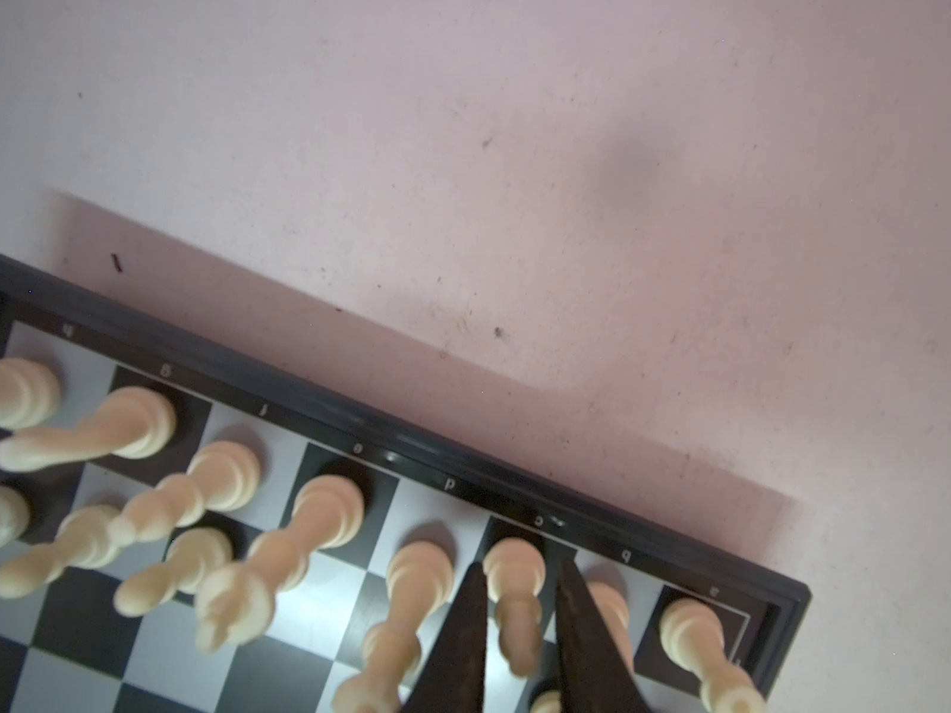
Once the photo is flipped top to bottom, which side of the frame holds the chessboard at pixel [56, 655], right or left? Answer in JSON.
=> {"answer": "left"}
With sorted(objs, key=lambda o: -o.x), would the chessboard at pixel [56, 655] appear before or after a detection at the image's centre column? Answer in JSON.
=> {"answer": "after"}
